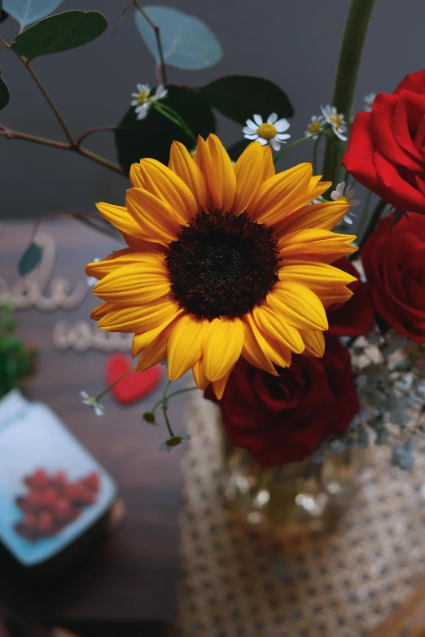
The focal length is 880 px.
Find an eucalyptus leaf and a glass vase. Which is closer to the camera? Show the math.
Eucalyptus leaf: pixel (163, 128), depth ≈ 45.7 cm
Glass vase: pixel (291, 489), depth ≈ 63.5 cm
Compare the depths: 45.7 < 63.5
Answer: eucalyptus leaf
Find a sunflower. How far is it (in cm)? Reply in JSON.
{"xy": [222, 262], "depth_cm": 41.0}
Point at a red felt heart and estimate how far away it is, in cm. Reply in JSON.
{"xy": [132, 380], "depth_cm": 74.7}
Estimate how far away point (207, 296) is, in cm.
40.3
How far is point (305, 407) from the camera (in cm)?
43.8
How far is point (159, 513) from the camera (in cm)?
69.6
